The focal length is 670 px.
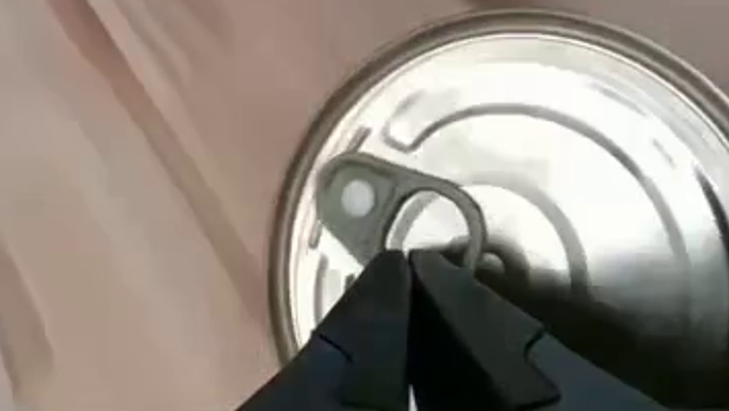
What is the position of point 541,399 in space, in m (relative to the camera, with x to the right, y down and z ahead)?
(0.016, 0.018, 0.062)

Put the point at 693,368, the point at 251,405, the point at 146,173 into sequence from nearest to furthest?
the point at 251,405 → the point at 693,368 → the point at 146,173

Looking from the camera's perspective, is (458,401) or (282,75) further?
(282,75)

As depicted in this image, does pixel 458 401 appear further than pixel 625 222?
No

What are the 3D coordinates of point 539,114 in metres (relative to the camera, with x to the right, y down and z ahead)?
(0.035, -0.019, 0.135)

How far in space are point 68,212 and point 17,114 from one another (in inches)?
2.03

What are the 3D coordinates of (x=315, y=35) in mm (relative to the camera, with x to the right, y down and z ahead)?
(-13, -45, 174)

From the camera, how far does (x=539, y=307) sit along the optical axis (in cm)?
13.7

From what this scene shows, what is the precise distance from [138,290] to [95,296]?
2.2 cm

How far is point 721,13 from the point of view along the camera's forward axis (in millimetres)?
123

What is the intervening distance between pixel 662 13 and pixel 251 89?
10.7 centimetres

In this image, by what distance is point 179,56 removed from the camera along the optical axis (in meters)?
0.202

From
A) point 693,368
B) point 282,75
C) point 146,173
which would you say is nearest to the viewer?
point 693,368

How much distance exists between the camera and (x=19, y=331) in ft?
0.805

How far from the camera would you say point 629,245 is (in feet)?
0.420

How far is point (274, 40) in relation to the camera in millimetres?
182

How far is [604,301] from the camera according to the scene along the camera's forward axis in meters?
0.131

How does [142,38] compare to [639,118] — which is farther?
[142,38]

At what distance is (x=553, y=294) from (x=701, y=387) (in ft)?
0.099

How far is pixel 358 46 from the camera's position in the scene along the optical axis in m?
0.167

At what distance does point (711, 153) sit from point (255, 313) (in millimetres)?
119

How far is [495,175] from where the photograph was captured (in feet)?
0.455

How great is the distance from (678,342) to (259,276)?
10.5 centimetres
